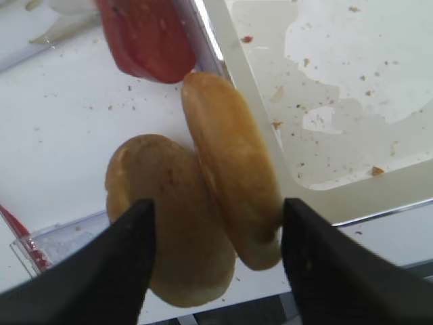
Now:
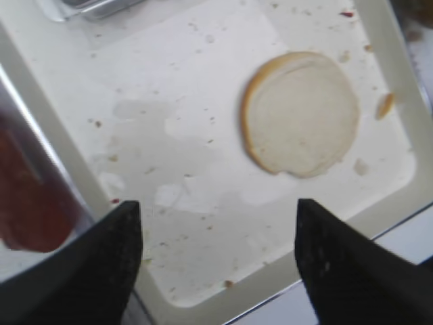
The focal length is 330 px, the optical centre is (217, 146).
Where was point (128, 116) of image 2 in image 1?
out of view
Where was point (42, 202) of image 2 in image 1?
[165, 11]
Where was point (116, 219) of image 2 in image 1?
on the gripper
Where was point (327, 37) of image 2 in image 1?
out of view
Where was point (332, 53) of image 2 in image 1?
out of view
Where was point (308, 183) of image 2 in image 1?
out of view
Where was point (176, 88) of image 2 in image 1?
out of view
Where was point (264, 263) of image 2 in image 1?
out of view
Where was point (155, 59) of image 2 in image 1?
out of view
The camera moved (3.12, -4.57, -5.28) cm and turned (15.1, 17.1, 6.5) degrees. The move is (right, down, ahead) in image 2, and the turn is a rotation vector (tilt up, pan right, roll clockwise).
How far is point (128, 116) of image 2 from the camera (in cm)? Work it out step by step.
Match in image 1: out of view, so can't triangulate
Depth ~ 22.6 cm
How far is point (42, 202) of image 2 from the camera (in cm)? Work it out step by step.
Match in image 1: (165, 11)
Lens distortion: small
Without the rotation = (165, 11) rotated by (-15.1, -17.1, -6.5) degrees = (52, 109)
Disparity in y = 109 - 202 = -93 px
Pixels from centre = 109 - 146 = -37 px
Depth = (focal length * move down - pixels from centre * move ahead) / disparity = (330 * (-4.57) - (-37) * (-5.28)) / (-93) = (-1508.1 - 195.36) / (-93) = -1703.46 / (-93) = 18.3 cm
